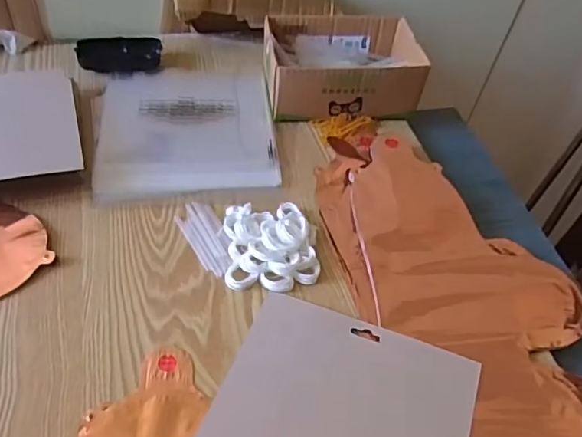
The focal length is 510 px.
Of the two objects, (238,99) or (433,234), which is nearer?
(433,234)

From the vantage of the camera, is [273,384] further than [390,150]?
No

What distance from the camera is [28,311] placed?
43.0cm

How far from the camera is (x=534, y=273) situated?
0.48m

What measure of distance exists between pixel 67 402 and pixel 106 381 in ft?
0.11

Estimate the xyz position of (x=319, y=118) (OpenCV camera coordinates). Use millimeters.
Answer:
(33, -120, 650)

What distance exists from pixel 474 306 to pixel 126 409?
31.2 cm

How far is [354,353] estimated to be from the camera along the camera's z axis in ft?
1.42

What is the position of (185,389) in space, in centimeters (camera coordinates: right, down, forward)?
(-8.6, 13.9, 39.4)

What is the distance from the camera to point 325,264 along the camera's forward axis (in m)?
0.50

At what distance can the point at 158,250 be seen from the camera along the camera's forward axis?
493 millimetres

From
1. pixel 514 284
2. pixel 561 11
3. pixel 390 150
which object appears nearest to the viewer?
pixel 514 284

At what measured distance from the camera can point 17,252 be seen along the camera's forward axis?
0.46 metres

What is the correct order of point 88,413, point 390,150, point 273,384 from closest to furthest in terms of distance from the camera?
point 88,413 → point 273,384 → point 390,150

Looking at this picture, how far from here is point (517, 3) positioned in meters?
0.93

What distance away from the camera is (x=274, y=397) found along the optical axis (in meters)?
0.40

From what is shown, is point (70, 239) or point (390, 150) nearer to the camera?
point (70, 239)

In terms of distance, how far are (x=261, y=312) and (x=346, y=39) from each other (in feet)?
1.42

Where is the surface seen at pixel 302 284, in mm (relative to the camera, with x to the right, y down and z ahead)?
(9, 64, 480)

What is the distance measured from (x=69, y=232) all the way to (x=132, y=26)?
15.48 inches

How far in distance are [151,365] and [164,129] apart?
31.1 cm

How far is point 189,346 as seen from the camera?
0.42 m

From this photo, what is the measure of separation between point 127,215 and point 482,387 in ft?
1.22
